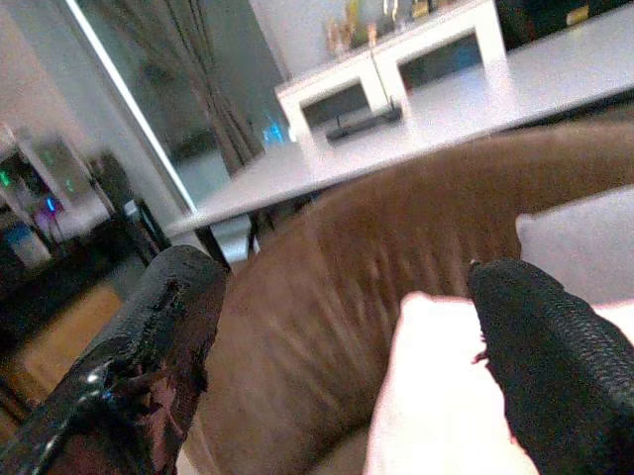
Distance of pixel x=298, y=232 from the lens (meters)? 0.687
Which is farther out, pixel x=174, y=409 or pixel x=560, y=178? pixel x=560, y=178
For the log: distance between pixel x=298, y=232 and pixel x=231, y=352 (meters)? 0.222
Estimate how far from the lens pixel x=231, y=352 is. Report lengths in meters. 0.617
